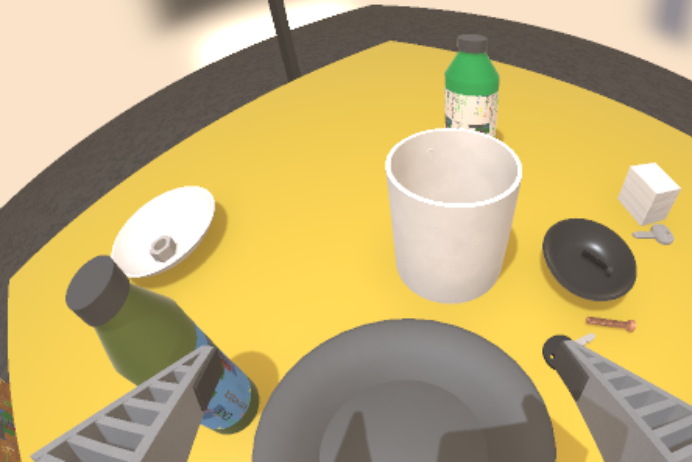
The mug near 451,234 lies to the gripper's right.
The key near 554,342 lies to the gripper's right.
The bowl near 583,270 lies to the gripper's right.
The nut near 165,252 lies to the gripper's left.
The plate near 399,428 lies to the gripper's right.
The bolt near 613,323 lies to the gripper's right.
